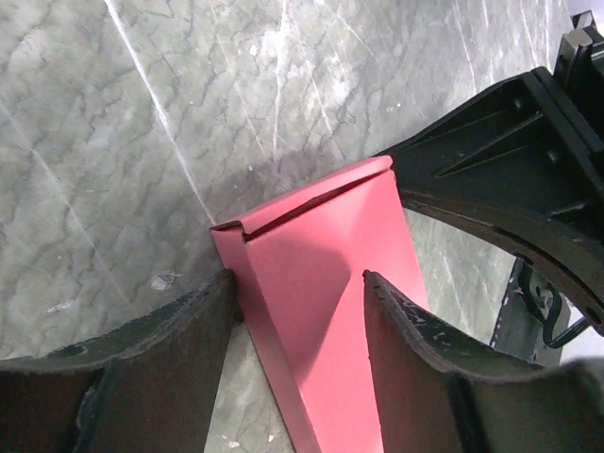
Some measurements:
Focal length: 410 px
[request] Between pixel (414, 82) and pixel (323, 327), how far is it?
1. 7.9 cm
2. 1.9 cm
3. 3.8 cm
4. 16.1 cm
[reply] 4
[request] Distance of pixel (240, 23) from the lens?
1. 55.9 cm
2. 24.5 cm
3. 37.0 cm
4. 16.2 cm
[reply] 4
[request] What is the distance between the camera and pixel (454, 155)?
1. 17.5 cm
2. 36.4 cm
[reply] 1
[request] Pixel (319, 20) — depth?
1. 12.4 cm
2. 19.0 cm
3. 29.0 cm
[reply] 2
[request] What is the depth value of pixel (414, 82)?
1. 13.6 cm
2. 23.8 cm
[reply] 2
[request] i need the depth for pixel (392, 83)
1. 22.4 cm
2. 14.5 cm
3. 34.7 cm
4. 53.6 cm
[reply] 1
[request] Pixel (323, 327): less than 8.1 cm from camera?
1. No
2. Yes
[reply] 1
